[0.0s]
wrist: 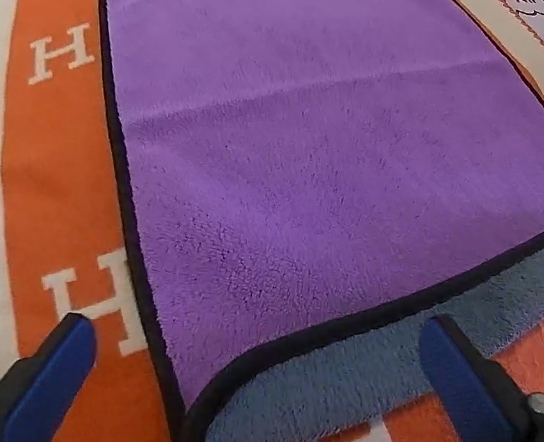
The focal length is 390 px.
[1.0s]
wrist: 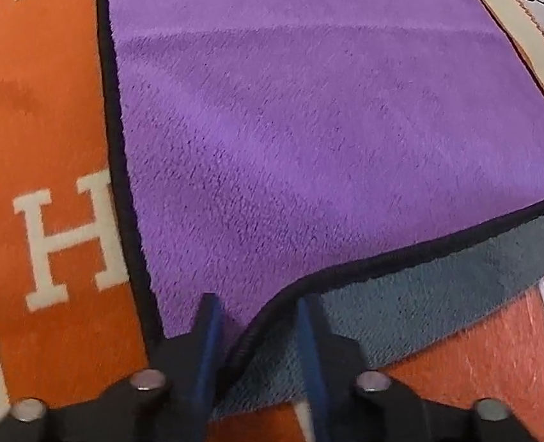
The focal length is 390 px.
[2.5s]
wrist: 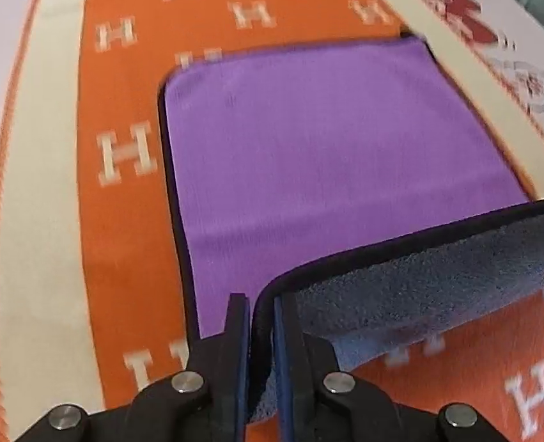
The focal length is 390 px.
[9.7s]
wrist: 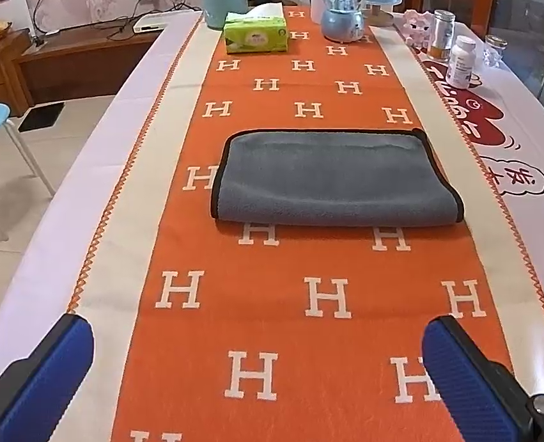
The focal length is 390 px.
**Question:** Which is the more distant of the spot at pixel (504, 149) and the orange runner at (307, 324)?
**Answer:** spot at pixel (504, 149)

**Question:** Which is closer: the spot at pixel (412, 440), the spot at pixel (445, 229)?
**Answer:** spot at pixel (412, 440)

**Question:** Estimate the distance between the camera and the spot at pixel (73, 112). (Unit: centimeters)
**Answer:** 210.3

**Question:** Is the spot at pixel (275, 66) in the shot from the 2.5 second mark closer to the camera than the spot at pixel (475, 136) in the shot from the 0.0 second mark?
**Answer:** No

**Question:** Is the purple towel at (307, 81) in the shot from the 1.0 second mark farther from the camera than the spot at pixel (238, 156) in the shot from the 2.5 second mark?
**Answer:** No

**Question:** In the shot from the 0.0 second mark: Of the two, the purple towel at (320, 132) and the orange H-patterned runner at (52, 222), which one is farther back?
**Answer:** purple towel

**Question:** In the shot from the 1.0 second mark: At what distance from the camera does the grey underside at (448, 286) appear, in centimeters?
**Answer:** 14.9

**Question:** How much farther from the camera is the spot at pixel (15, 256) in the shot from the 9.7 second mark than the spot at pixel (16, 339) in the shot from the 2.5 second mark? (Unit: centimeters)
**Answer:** 118.2

